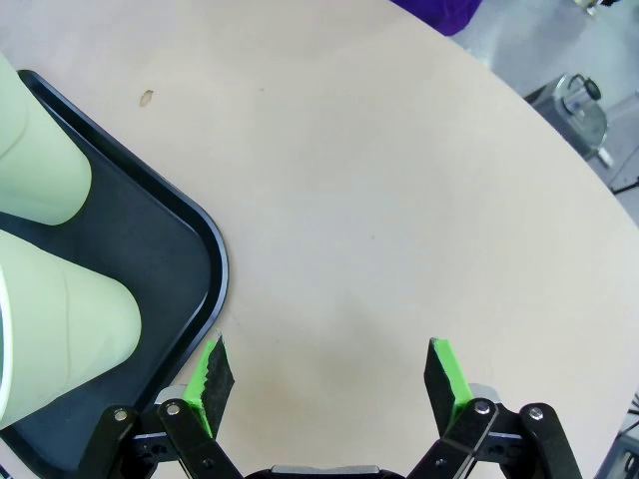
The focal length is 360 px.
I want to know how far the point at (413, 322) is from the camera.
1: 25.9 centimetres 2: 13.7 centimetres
1: 25.9 centimetres
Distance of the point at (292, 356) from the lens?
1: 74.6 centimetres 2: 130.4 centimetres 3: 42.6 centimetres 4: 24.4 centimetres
4: 24.4 centimetres
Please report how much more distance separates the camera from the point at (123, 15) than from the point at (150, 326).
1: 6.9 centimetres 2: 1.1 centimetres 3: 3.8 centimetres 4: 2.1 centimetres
3: 3.8 centimetres
